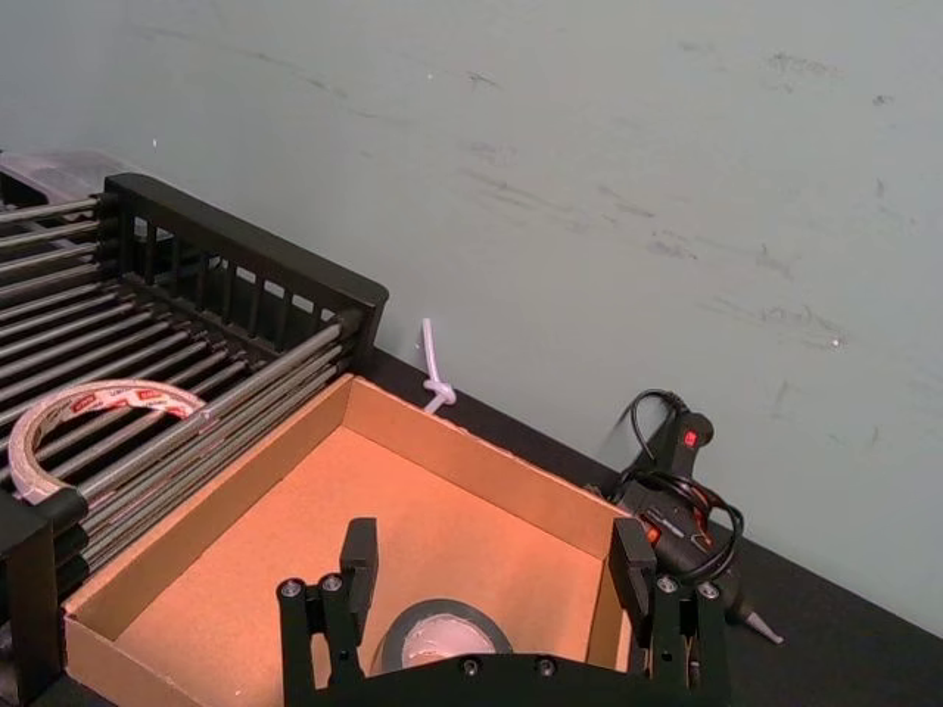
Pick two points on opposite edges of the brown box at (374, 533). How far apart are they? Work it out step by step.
Real span ≈ 25.1 cm
Endpoints: (111, 563), (612, 507)
Apparent span = √((612 − 111)² + (563 − 507)²) = 504 px
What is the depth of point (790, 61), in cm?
31.7
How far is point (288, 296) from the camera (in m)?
0.372
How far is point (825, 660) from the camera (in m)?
0.344
